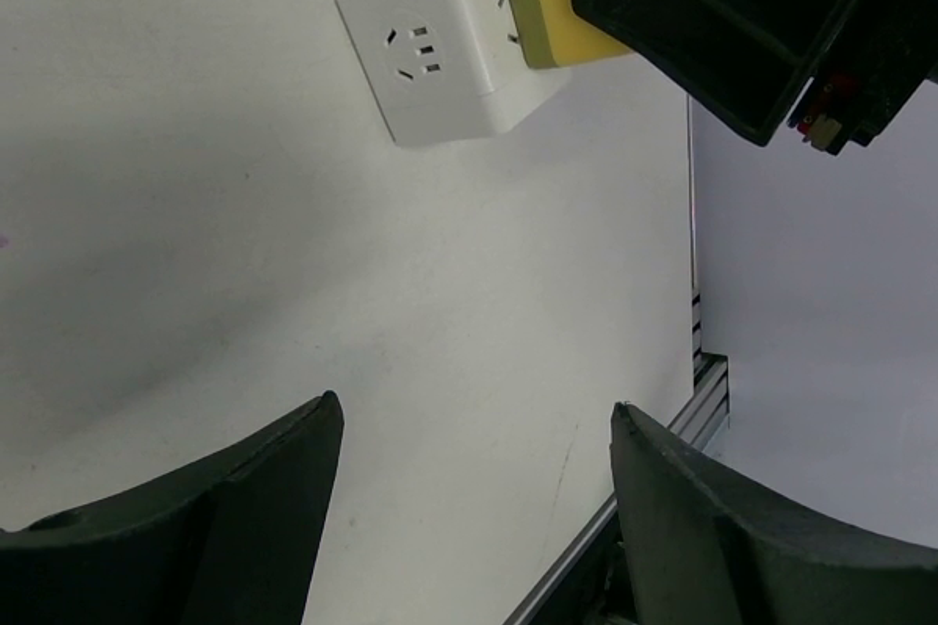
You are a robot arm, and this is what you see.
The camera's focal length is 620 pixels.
Q: Quick check: is the yellow plug left or right of the hand in the frame?
A: right
Q: Please determine whether the white cube socket adapter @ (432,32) exceeds 33 centimeters in straight-line distance from the gripper's fingertips.
A: No.
Q: do the fingertips overshoot the yellow plug when the gripper goes 6 centimeters forward?
A: No.
